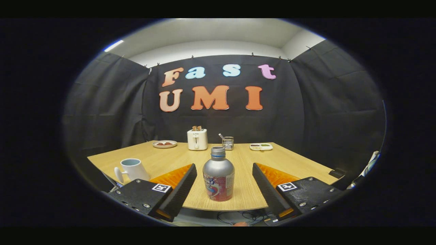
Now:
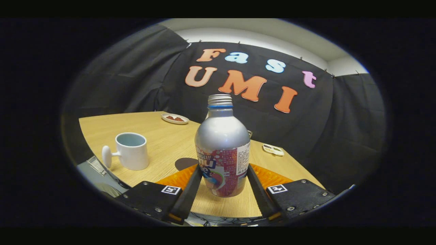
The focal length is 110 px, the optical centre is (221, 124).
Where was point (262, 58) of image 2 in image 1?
[217, 66]
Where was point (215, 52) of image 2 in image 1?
[175, 73]
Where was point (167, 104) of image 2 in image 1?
[155, 133]
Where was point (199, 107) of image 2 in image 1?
[183, 129]
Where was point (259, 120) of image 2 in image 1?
[237, 124]
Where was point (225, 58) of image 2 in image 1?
[185, 76]
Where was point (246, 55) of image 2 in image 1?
[202, 69]
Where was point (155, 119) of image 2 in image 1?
[148, 148]
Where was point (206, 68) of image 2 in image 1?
[173, 92]
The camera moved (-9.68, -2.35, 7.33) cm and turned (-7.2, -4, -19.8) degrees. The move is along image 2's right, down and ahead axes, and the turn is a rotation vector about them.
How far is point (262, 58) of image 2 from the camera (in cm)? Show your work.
Match in image 1: (217, 66)
Lens distortion: too large to triangulate
Depth ≈ 84.6 cm
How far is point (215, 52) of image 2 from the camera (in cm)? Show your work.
Match in image 1: (175, 73)
Lens distortion: too large to triangulate
Depth ≈ 95.8 cm
